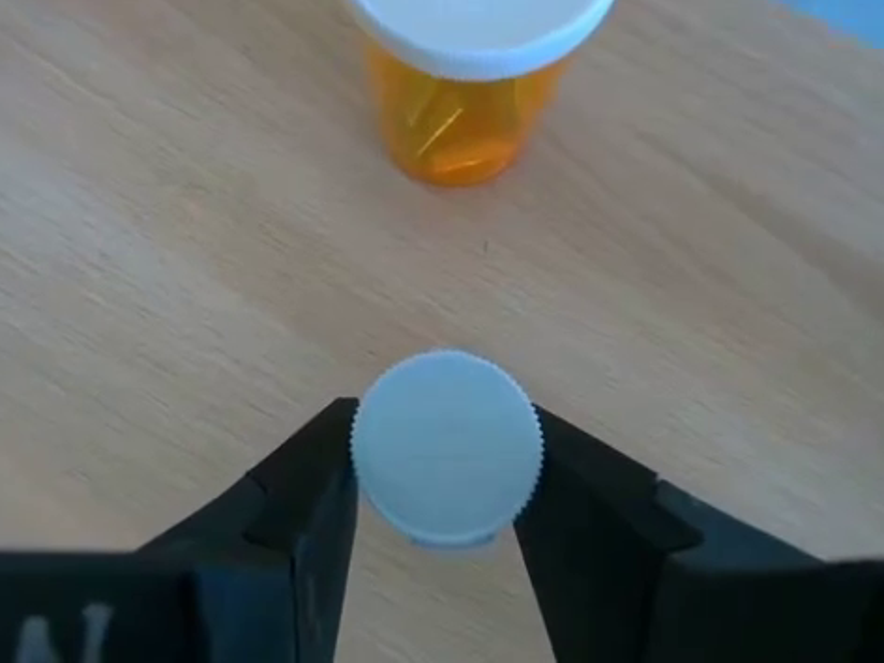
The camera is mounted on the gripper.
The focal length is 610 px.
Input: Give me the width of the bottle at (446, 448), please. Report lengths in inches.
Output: About 1.1 in, judging by the image.
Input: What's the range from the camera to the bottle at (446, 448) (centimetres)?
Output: I'd say 8.4 cm.
